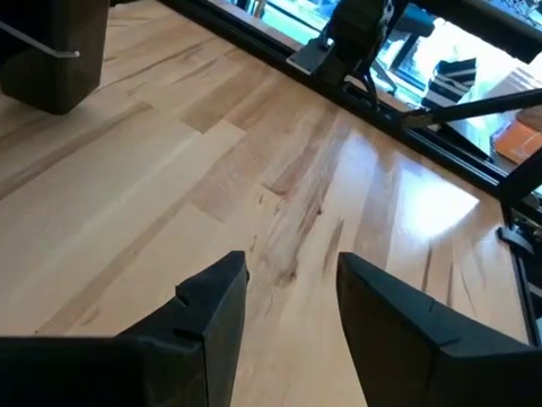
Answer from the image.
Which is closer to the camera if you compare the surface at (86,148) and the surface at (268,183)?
Looks like the surface at (86,148).
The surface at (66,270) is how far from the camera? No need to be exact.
Somewhere near 268 mm.
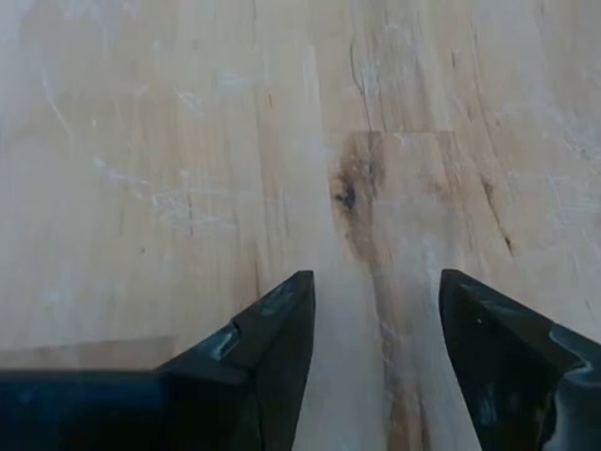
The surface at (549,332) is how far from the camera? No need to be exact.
Somewhere near 67 mm.
